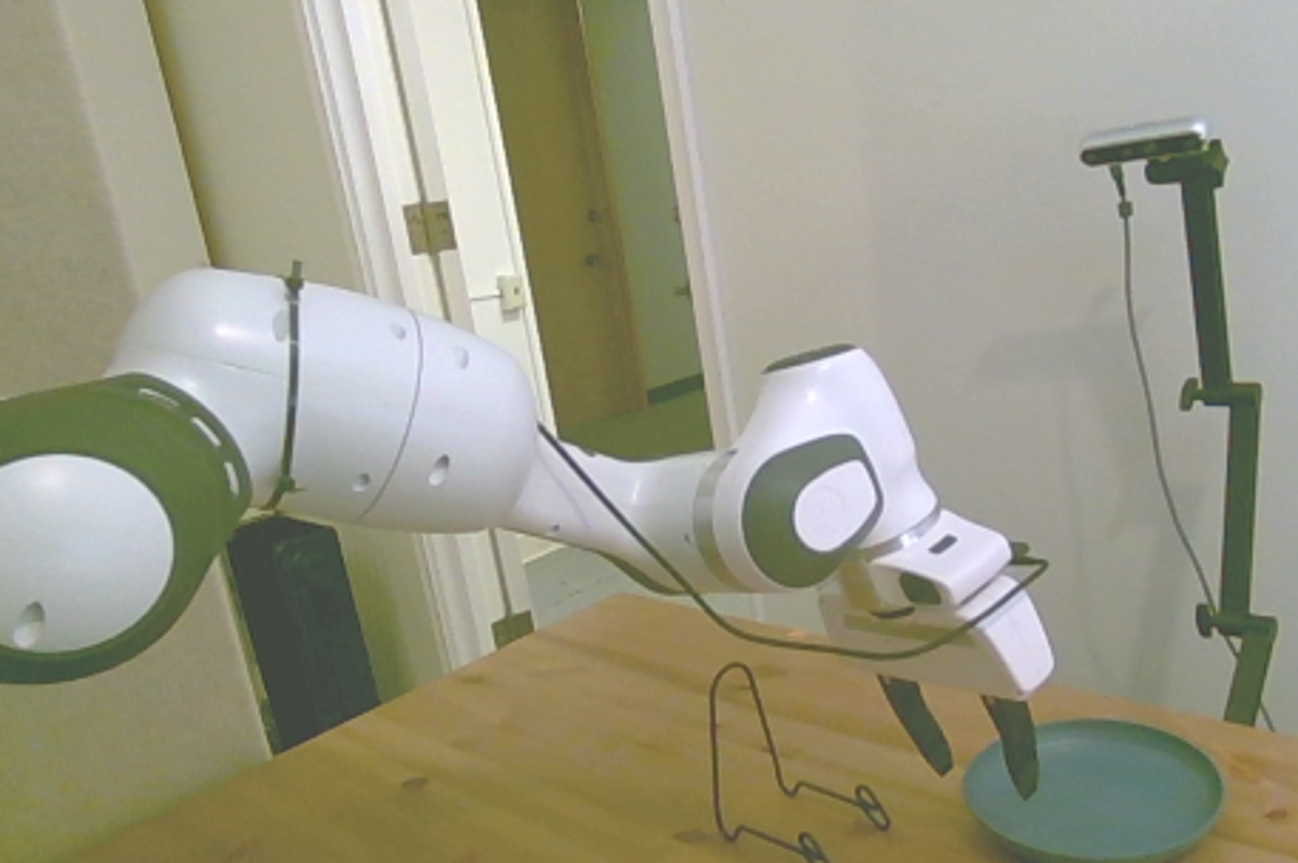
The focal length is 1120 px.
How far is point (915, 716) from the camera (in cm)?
84.9
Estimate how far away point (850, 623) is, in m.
0.846
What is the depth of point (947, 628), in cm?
75.4
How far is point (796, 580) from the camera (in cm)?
67.2
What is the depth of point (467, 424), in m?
0.520
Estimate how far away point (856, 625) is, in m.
0.840
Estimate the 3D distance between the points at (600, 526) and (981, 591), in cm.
24.6
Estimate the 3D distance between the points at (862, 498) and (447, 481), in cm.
26.5
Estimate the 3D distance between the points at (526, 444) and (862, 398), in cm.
24.7
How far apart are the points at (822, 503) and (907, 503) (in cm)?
9.2
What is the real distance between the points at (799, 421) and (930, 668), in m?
0.214
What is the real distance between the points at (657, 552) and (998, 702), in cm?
25.2
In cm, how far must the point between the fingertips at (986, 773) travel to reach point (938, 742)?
4.5
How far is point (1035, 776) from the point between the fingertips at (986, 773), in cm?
5.0
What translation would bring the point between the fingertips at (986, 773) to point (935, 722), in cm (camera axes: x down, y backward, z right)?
-3.2, -2.5, -3.5
